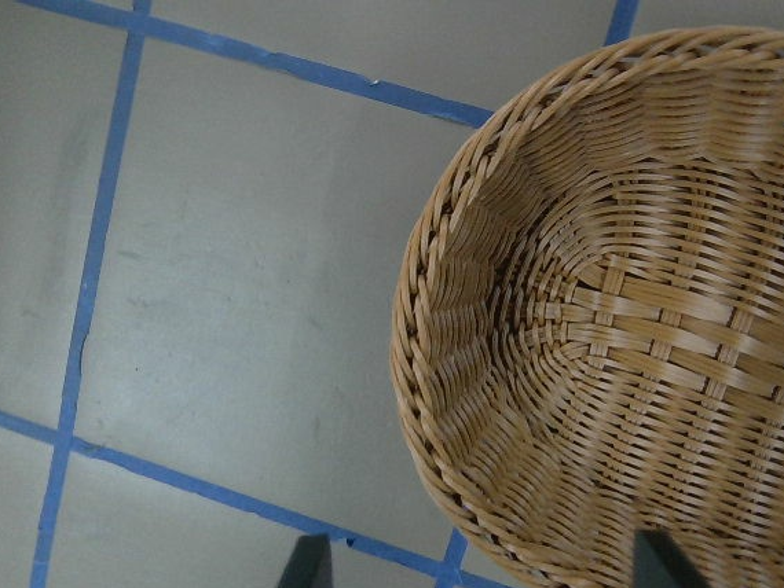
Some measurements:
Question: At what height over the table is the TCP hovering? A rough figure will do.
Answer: 18 cm.

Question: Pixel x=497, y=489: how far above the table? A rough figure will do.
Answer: 5 cm.

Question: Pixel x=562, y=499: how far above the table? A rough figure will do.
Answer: 3 cm.

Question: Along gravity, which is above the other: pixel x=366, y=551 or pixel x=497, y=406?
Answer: Pixel x=497, y=406.

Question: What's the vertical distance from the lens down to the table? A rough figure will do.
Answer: 33 cm.

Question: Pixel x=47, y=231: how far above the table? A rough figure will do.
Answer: 0 cm.

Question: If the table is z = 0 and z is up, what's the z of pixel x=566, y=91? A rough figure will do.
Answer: 7 cm.

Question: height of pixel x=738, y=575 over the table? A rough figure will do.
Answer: 3 cm.

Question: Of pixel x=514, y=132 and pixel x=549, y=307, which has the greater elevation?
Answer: Pixel x=514, y=132.

